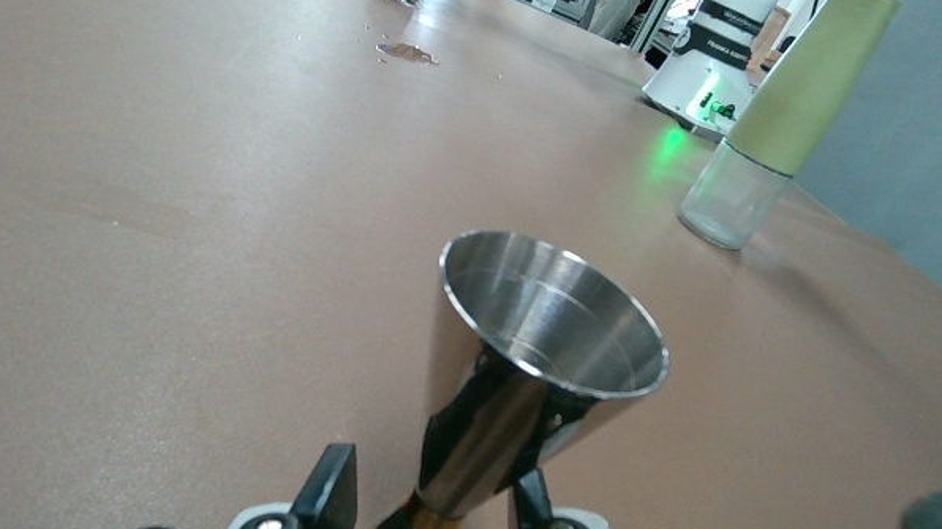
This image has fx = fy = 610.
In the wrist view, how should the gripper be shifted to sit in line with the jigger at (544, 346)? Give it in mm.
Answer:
right: 26 mm, up: 48 mm
